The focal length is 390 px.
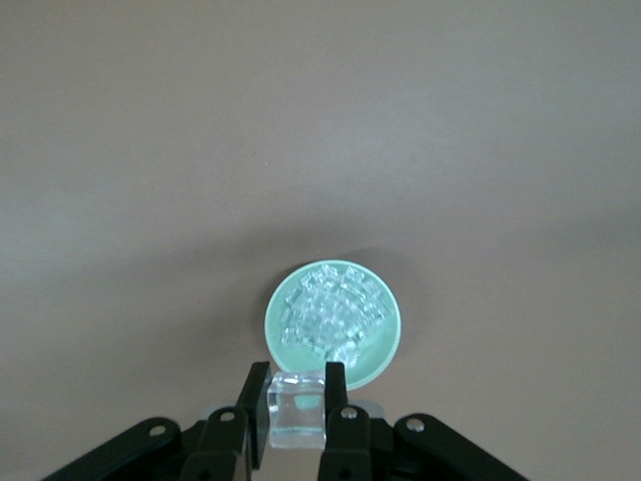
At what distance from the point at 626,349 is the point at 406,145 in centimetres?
34.2

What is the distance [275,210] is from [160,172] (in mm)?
130

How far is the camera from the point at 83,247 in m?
0.427

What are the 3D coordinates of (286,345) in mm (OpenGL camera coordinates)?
(-37, -107, -403)

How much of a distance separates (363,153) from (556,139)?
0.676 ft

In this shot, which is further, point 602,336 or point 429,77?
point 602,336

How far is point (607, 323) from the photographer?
43.3 centimetres

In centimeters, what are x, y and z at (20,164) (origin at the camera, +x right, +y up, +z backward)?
(-32.7, 8.4, -41.5)

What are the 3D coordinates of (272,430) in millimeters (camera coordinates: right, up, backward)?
(-18, -69, -141)

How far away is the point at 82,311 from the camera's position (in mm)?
436

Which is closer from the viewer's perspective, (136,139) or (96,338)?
(136,139)

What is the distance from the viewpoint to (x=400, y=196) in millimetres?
417

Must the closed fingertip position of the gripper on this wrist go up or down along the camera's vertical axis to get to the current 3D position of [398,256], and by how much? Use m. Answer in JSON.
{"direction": "up", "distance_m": 0.045}

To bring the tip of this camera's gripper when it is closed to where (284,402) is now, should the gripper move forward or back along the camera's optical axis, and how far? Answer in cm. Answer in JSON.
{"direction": "back", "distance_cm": 2.3}

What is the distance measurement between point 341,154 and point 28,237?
35.7cm

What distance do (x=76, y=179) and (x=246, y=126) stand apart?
0.195 meters

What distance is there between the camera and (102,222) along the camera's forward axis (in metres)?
0.423

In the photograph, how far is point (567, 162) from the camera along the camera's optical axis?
1.348 feet

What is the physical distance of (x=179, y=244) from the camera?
42.6 centimetres

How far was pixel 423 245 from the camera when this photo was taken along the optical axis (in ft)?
1.389

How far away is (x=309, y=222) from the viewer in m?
0.421

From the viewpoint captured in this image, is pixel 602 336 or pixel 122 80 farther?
pixel 602 336

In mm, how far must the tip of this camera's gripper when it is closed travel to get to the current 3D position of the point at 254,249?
274

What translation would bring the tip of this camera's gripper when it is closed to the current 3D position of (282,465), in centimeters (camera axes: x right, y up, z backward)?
(-3.7, -20.6, -29.4)

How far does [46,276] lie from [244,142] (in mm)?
270
